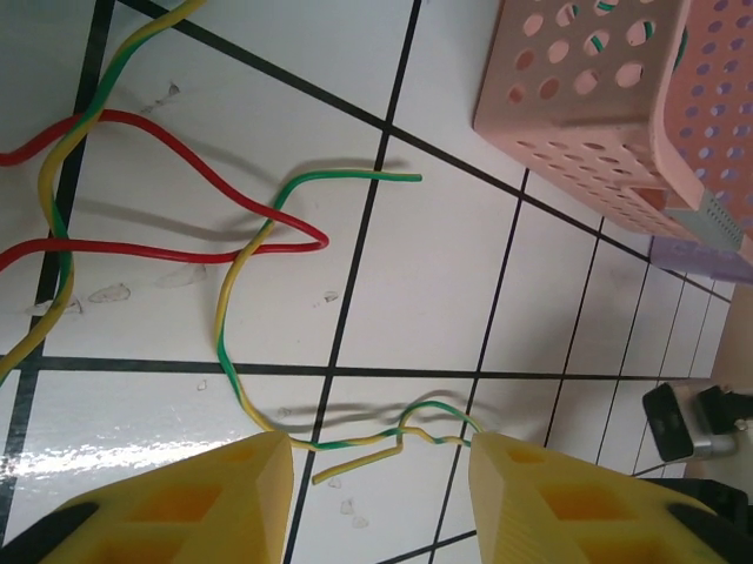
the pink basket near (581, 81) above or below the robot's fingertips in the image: Above.
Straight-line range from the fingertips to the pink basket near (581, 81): 6 inches.
